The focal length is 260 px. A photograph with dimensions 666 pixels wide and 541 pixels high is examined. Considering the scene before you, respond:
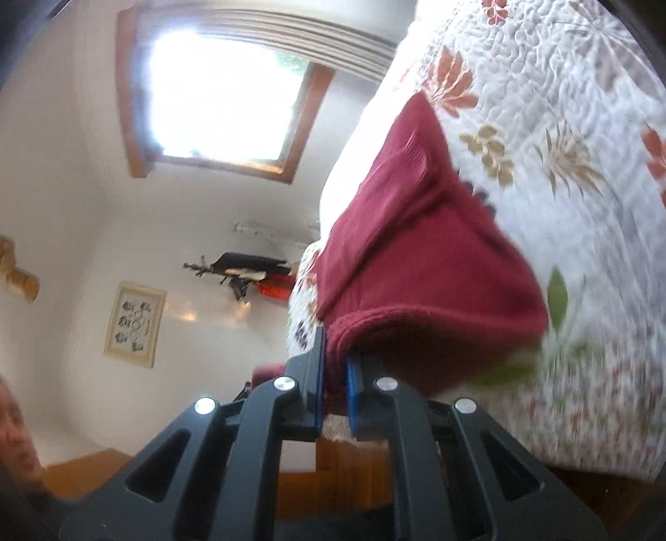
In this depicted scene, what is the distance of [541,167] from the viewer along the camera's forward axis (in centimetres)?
18.5

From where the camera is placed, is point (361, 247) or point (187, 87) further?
point (187, 87)

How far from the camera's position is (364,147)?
1.164 metres

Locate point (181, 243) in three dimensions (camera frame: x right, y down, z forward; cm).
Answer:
(-182.8, -34.6, 262.9)

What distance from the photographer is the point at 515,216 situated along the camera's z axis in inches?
8.56

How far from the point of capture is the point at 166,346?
7.113ft

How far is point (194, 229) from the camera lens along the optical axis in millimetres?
2755

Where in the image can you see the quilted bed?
(562, 104)

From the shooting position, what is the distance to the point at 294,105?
1904 mm

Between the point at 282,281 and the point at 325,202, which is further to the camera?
the point at 282,281

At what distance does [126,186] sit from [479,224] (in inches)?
144.58

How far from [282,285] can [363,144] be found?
1.892 m

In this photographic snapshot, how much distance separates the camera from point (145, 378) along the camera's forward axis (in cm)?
194.2

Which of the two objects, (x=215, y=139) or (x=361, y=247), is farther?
(x=215, y=139)

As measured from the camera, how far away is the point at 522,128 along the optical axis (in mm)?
199

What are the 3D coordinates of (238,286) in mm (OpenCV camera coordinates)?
(-1043, 157, 2615)

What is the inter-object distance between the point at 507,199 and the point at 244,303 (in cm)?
279.1

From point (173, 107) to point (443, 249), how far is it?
2.789 metres
